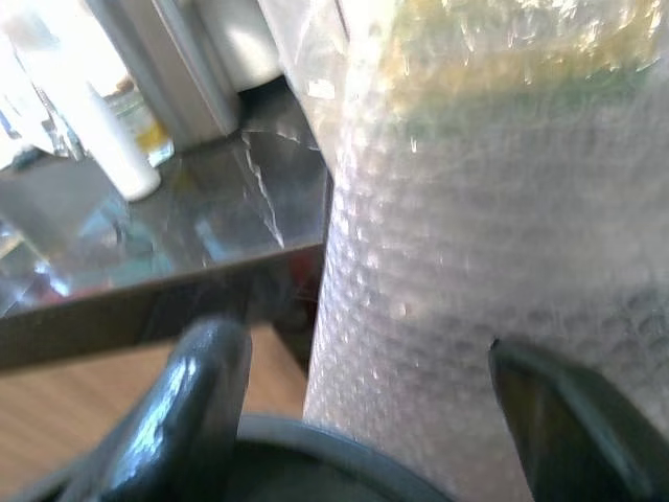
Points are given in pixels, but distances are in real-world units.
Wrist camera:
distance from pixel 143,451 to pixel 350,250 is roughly 4 inches
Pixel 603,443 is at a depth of 3 inches.
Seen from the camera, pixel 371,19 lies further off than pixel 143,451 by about 2 inches.
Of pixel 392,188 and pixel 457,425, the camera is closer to pixel 392,188.
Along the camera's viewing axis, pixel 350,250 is 6 inches out.
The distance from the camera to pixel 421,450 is 6 inches.
